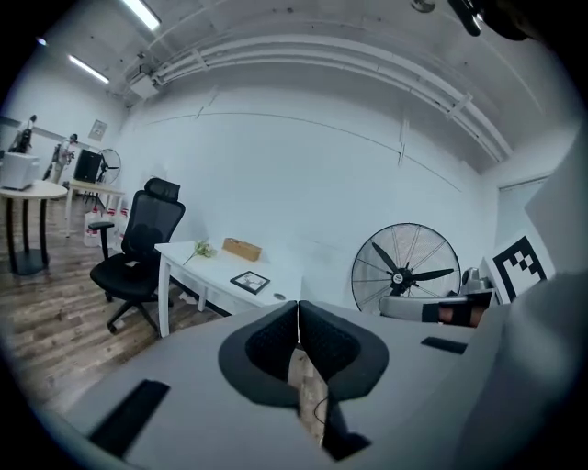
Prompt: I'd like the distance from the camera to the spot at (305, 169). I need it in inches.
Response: The camera is 43.8 inches from the spot at (305, 169).

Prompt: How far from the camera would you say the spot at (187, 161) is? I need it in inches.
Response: Maybe 50.0 inches.

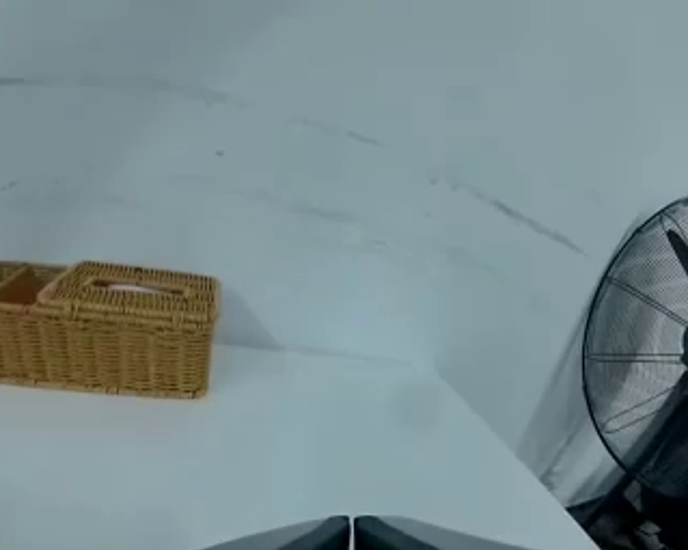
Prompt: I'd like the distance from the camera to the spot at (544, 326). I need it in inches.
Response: The camera is 24.7 inches from the spot at (544, 326).

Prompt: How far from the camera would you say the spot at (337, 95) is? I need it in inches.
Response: Maybe 15.7 inches.

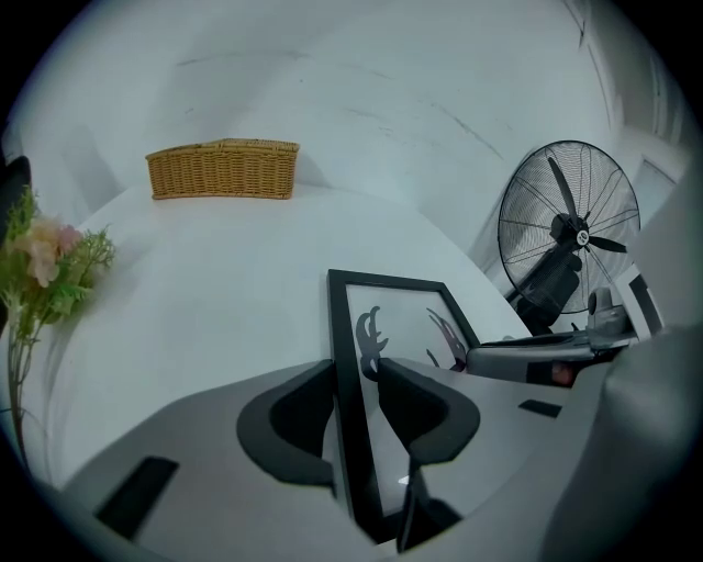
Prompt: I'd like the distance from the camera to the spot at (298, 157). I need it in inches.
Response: The camera is 13.3 inches from the spot at (298, 157).

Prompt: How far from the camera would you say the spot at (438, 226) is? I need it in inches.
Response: Maybe 22.5 inches.

